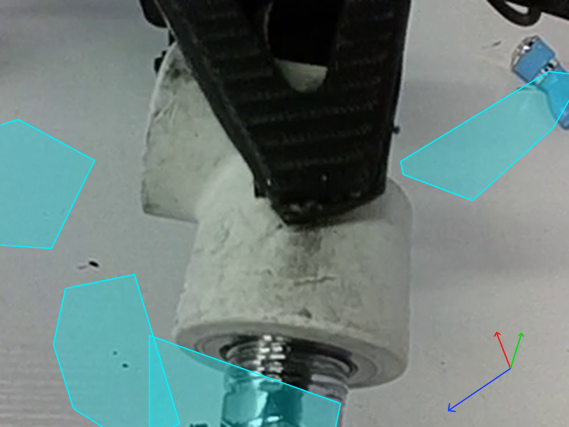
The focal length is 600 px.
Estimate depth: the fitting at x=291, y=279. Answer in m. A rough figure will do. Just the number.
0.08
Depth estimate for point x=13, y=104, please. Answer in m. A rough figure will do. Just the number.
0.41
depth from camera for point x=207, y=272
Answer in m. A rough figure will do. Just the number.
0.09
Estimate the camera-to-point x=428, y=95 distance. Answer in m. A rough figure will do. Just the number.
0.48
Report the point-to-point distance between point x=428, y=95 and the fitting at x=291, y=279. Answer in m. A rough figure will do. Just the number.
0.43
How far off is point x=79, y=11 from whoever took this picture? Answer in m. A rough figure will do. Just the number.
0.48
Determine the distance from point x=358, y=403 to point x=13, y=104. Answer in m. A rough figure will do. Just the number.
0.32
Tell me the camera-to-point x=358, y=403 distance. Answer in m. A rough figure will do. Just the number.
0.33
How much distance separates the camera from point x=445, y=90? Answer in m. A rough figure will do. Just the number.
0.49
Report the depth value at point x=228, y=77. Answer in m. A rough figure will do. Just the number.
0.08
